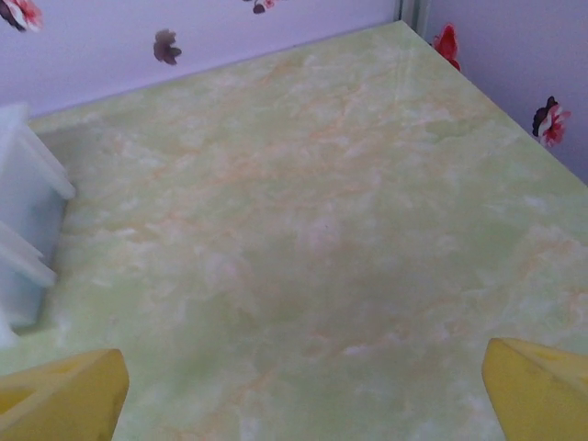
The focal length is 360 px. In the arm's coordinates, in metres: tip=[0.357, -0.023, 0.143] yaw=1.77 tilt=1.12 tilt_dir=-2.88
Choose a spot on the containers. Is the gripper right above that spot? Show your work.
Containers: at (28, 211)
Where the gripper would land: (334, 436)
Gap right in the image ~ -0.213 m
Gap up in the image ~ 0.143 m
Image right, in the arm's axes = (cos(yaw), sin(yaw)) = (cos(1.77), sin(1.77)) = (-0.198, 0.980)
Image up, in the arm's axes = (-sin(yaw), cos(yaw)) = (-0.980, -0.198)
Move = gap right * image right + gap up * image up = -0.213 * (-0.198, 0.980) + 0.143 * (-0.980, -0.198) = (-0.098, -0.237) m
Target = tip + move = (0.357, -0.023) + (-0.098, -0.237) = (0.259, -0.260) m
Length of the move = sqrt((-0.098)**2 + (-0.237)**2) = 0.256 m
Lined up (within 0.02 m)? 0.256 >= 0.02, so no
